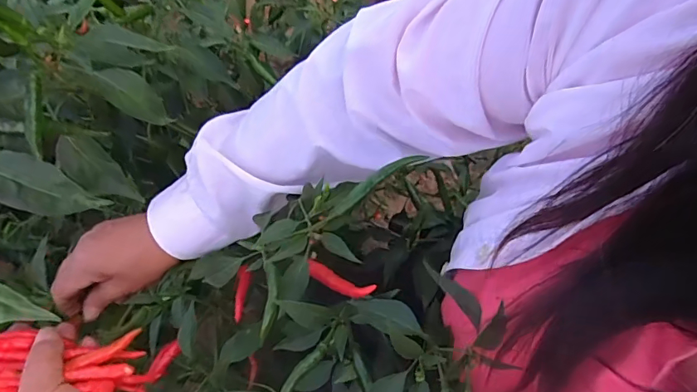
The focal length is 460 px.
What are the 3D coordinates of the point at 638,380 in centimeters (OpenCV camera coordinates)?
(11.9, 7.6, 19.1)

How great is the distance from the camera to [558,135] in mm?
222

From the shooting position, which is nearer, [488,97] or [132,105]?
[488,97]

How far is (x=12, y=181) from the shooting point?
24.7 cm

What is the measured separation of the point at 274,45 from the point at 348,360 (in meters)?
0.332

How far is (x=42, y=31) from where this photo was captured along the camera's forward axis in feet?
0.867

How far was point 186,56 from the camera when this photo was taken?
42.1cm

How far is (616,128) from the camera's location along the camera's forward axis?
0.631 ft

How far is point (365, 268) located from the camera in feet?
1.509

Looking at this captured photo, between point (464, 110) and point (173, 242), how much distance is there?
26.3 centimetres

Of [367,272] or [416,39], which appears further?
[367,272]

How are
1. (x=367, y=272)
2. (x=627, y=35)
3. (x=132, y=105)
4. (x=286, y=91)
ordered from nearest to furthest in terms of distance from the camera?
(x=627, y=35) < (x=132, y=105) < (x=286, y=91) < (x=367, y=272)

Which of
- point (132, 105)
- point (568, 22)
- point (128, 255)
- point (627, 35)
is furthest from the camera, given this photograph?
point (128, 255)

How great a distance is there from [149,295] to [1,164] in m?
0.177

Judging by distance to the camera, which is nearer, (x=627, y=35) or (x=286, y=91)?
(x=627, y=35)

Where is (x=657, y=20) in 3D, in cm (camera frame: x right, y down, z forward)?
(11.7, -6.6, 17.6)

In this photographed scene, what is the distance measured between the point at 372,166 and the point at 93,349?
243mm

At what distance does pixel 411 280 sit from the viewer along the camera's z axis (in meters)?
0.408

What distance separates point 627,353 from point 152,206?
368mm

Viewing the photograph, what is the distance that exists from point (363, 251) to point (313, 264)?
0.419 feet

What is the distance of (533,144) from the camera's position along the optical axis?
24.8 centimetres

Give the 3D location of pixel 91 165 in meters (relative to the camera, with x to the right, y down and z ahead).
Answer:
(-0.191, -0.022, 0.345)

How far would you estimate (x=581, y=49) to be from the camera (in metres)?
0.207
